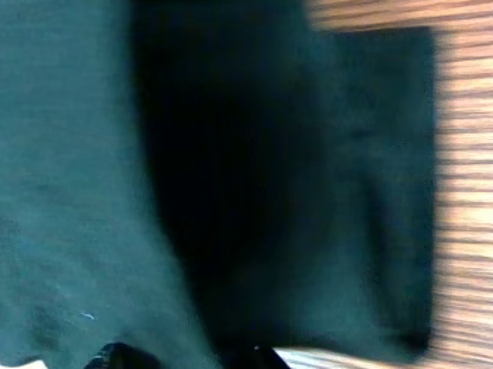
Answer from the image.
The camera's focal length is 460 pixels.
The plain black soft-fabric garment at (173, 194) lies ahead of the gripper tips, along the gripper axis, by 2.7 centimetres.
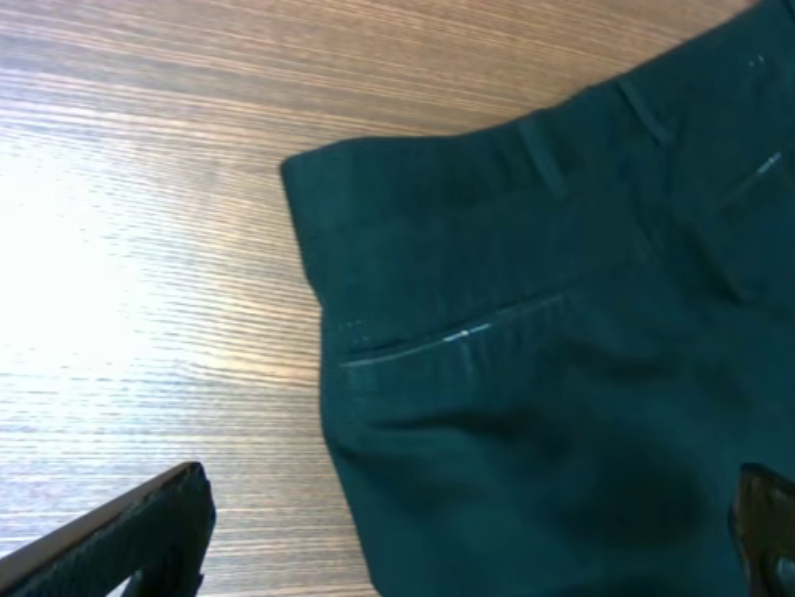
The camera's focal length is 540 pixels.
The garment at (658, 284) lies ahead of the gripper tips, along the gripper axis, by 21.5 centimetres.
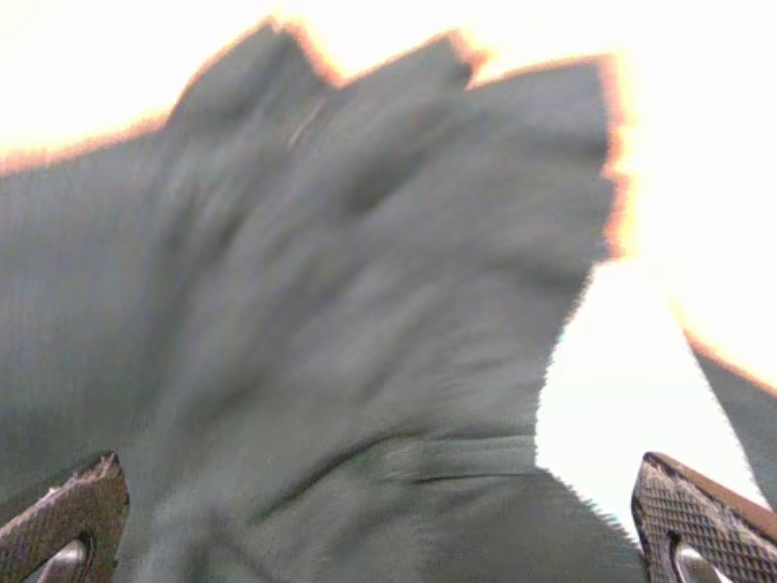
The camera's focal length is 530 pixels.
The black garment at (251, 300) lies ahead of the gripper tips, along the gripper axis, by 8.8 centimetres.
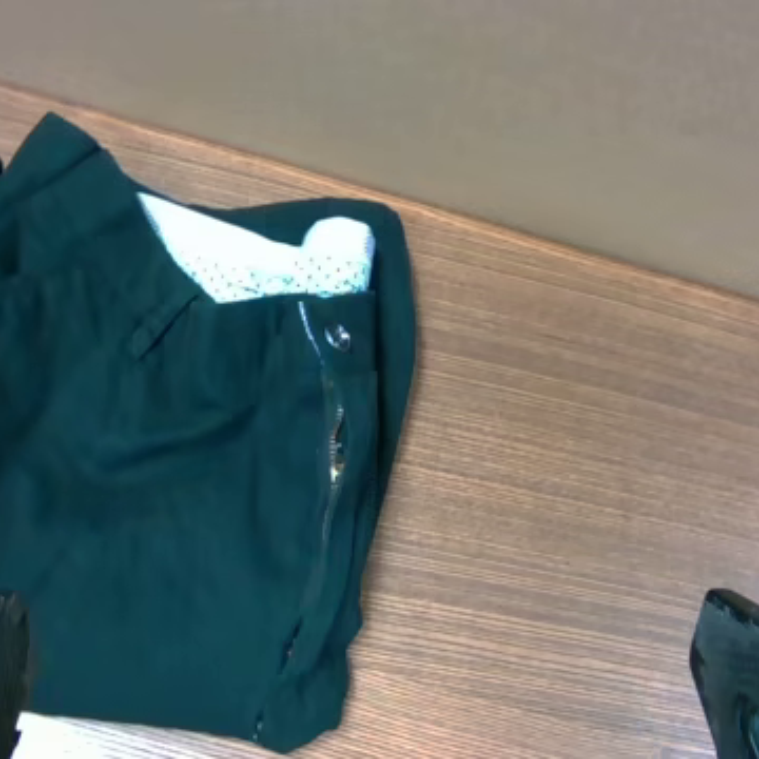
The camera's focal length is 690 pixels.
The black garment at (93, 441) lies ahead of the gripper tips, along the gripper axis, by 20.3 centimetres.
